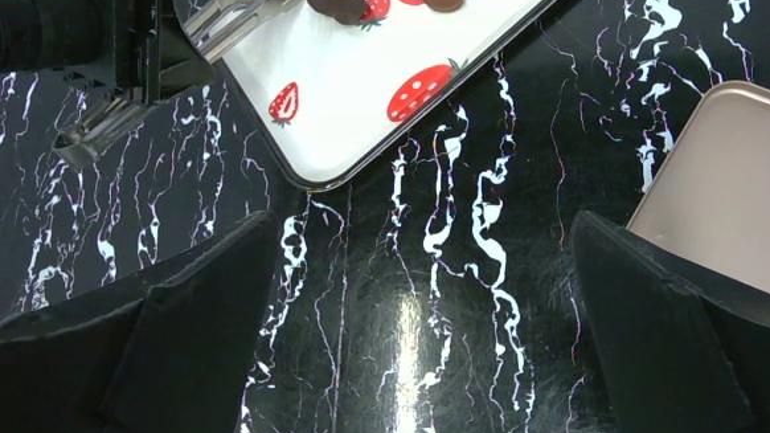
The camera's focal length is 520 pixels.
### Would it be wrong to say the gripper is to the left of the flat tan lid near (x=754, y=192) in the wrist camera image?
No

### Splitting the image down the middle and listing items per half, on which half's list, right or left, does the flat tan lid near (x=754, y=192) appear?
Right

